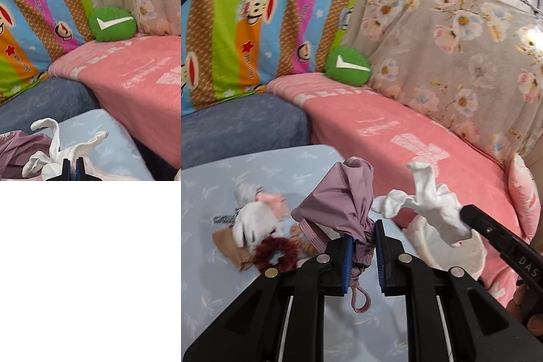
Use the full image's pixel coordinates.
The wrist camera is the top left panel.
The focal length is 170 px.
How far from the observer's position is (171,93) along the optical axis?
1.511 feet

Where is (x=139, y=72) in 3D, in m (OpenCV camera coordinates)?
(0.188, -0.074, 0.644)

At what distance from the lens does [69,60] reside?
111.1cm

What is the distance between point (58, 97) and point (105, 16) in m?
0.774

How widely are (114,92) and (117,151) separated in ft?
0.955

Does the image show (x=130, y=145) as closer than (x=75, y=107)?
Yes

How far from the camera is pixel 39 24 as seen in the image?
3.368ft

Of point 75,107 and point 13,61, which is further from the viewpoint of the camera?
point 13,61

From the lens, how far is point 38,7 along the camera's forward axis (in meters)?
0.998

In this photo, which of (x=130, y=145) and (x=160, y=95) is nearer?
(x=130, y=145)

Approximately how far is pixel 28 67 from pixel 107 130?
77.5cm

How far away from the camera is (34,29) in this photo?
1.018 meters

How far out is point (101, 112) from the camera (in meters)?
0.577

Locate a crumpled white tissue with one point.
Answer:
(63, 153)

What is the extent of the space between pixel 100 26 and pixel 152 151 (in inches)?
38.38

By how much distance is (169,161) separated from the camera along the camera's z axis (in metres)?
0.495

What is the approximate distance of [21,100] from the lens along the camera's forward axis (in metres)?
0.985

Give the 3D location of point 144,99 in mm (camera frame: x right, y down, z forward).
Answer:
(168, 25, 516)
